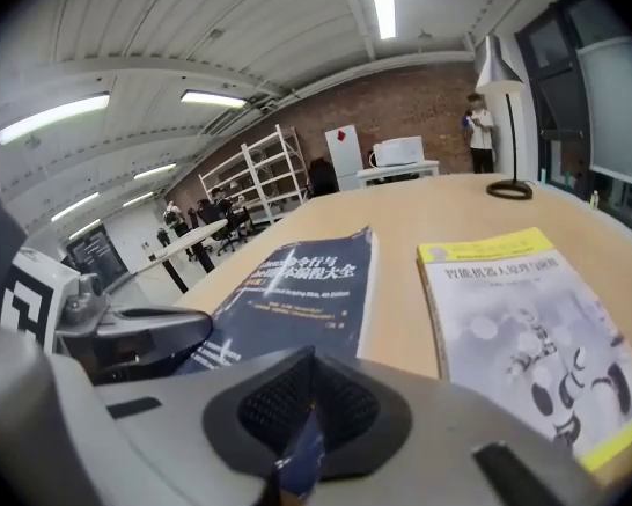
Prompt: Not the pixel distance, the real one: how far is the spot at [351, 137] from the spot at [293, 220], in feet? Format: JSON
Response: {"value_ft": 9.3}

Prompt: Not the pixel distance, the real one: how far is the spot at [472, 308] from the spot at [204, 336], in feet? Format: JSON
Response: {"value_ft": 0.8}

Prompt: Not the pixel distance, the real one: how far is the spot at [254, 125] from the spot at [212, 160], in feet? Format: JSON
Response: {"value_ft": 6.4}

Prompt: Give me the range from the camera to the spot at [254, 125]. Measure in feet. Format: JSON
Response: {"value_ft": 12.0}

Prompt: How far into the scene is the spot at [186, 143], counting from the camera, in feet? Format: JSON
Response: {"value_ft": 11.5}

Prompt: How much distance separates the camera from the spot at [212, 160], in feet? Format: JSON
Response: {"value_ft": 15.2}

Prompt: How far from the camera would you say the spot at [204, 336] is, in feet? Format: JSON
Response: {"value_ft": 0.5}

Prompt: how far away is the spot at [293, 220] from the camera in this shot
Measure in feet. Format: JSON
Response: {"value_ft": 2.1}

